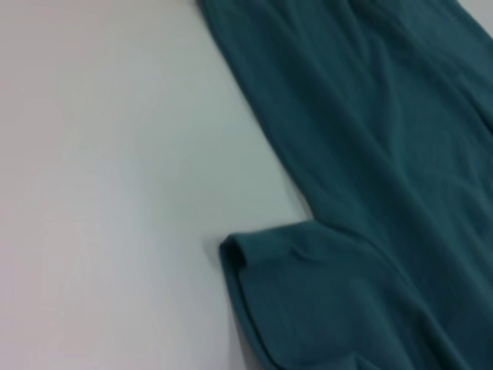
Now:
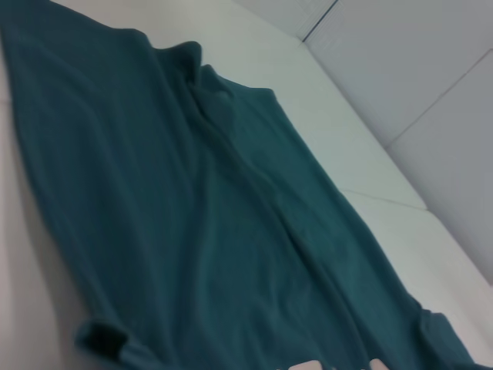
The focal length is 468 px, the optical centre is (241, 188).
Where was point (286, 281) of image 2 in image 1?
[487, 165]
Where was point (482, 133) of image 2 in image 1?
out of view
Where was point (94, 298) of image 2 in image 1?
[301, 179]
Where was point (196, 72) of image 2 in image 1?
out of view
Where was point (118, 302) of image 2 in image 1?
[324, 182]
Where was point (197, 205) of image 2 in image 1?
[378, 90]
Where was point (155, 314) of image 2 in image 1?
[363, 193]
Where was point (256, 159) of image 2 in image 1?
[429, 40]
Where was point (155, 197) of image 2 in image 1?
[335, 85]
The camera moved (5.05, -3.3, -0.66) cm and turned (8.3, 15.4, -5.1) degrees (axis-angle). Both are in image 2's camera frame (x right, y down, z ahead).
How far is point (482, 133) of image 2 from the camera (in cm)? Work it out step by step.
In image 1: out of view, so can't triangulate
Depth by eye ≈ 91.7 cm
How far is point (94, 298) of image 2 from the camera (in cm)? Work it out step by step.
In image 1: (301, 179)
Lens distortion: small
Corrected for the turn = (301, 179) rotated by (-8.3, -15.4, 5.1) degrees = (172, 247)
Shift in x = 172 - 94 = 78 px
Pixels from centre = 172 - 241 = -69 px
Depth = (focal length · move right - pixels from centre · move ahead) / shift = (468 · 5.05 - (-69) · (-0.66)) / 78 = (2363.4 - 45.54) / 78 = 2317.86 / 78 = 29.7 cm
